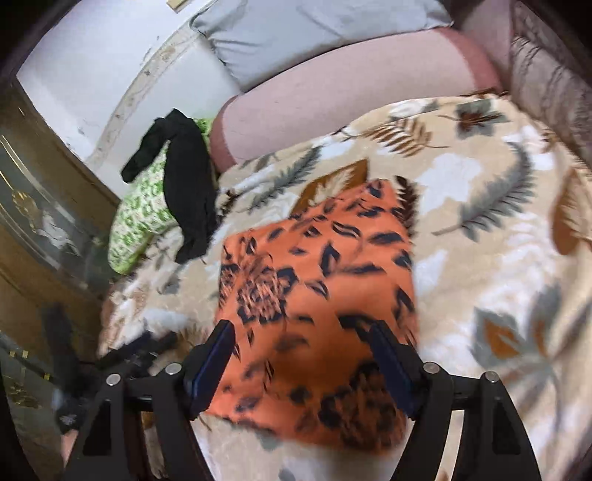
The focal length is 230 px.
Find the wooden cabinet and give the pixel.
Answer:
(41, 207)

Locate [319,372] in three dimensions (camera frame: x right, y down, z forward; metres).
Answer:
(0.016, 0.088, 0.164)

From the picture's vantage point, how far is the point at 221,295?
275 millimetres

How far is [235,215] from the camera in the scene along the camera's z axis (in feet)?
1.588

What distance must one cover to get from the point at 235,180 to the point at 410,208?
1.403ft

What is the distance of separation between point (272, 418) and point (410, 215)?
0.905 ft

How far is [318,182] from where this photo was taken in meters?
0.392

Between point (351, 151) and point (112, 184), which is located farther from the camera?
point (112, 184)

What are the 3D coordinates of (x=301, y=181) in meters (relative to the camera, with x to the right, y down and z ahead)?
(0.004, -0.151, 0.420)

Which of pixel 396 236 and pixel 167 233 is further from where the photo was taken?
pixel 167 233

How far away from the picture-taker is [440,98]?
31.6 cm

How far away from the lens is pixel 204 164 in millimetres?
543

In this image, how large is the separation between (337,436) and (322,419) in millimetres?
19

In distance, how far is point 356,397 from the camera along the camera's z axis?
0.138 meters

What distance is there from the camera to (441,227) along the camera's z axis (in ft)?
0.765

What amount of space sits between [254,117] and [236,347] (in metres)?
0.521

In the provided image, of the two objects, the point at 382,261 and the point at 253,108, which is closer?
the point at 382,261

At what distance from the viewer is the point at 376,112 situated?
1.263 ft
